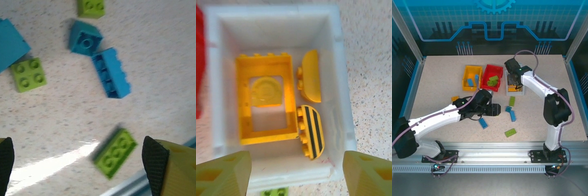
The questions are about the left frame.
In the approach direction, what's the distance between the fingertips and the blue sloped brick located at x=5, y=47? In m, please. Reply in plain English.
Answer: The forward distance from the fingertips along the gripper's pointing direction to the blue sloped brick located at x=5, y=47 is 0.115 metres.
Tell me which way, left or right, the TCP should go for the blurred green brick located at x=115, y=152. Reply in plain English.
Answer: In the photo, the blurred green brick located at x=115, y=152 is found to the right of the gripper.
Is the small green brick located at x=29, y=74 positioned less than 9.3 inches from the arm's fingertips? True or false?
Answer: true
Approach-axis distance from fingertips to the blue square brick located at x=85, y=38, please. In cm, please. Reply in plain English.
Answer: The blue square brick located at x=85, y=38 lies ahead of the gripper tips, along the gripper axis, by 16.7 centimetres.
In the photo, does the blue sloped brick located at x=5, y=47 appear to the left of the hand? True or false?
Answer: true
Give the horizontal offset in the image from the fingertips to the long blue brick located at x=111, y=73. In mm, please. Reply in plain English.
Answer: The lateral offset of the long blue brick located at x=111, y=73 from the gripper fingertips is 40 millimetres to the right.
